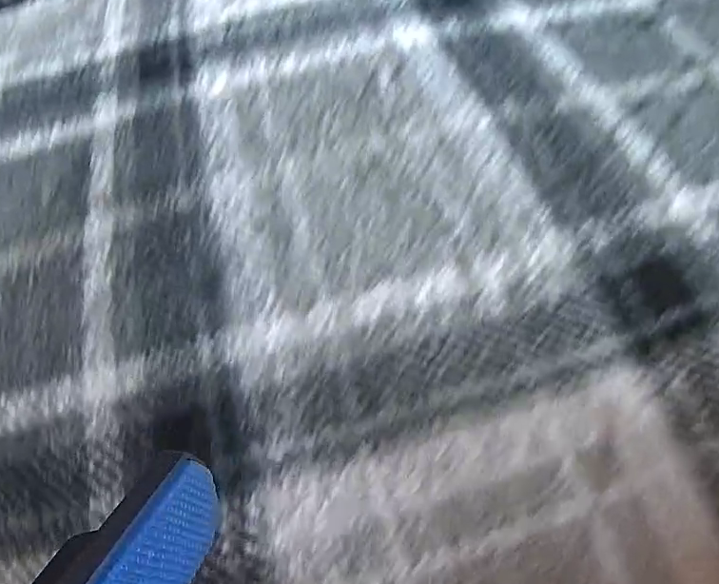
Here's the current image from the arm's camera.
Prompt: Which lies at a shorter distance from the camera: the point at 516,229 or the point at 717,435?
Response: The point at 717,435

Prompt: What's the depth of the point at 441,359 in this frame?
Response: 18.3 cm

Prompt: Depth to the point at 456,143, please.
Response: 23.6 cm

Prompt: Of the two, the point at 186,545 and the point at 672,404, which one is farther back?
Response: The point at 672,404

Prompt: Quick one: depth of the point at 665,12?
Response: 28.2 cm

